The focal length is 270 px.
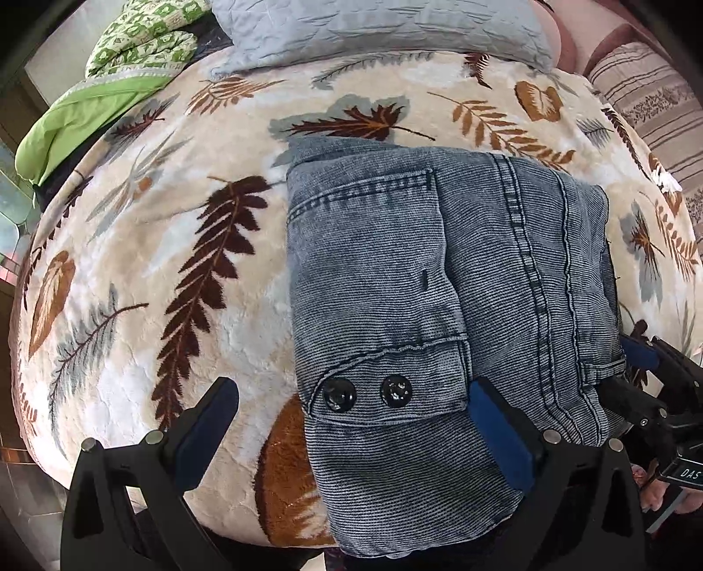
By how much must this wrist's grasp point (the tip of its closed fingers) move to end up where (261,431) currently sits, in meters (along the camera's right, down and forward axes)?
(-0.051, 0.040, 0.006)

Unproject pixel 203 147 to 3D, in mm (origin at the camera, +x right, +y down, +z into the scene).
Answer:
(-156, -164, 220)

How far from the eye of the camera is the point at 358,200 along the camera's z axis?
0.436ft

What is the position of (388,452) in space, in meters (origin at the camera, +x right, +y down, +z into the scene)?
(0.016, 0.062, 0.098)

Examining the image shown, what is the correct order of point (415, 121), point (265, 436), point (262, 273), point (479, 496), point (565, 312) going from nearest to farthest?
point (479, 496), point (565, 312), point (265, 436), point (262, 273), point (415, 121)

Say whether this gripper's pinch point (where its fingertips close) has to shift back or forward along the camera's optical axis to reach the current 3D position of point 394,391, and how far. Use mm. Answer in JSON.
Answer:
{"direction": "back", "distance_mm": 24}

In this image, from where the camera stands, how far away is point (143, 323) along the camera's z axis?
0.510 feet

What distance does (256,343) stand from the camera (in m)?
0.15

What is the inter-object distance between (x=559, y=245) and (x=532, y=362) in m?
0.07

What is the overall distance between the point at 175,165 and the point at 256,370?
231mm

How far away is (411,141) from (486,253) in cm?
15.3

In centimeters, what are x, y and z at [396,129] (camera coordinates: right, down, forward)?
(4.3, -16.3, 21.6)

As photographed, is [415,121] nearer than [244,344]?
No

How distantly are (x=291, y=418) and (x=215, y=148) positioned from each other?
0.26 meters

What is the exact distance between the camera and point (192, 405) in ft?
0.46

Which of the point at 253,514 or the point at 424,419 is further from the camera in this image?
the point at 253,514

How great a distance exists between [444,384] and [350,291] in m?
0.06

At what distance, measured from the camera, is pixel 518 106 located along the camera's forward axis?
242mm

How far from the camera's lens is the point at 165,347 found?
0.494ft

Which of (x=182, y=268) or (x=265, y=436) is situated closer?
(x=265, y=436)

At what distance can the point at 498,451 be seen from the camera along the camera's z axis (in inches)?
2.95

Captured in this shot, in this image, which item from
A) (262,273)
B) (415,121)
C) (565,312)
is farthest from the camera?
(415,121)

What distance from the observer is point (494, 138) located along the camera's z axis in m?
0.22

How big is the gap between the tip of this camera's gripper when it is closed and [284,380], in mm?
42

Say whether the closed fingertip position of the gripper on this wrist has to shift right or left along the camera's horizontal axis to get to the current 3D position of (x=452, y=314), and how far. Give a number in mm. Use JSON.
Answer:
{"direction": "right", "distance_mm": 45}

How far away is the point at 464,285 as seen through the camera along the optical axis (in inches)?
4.58

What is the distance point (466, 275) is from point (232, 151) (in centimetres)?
23.6
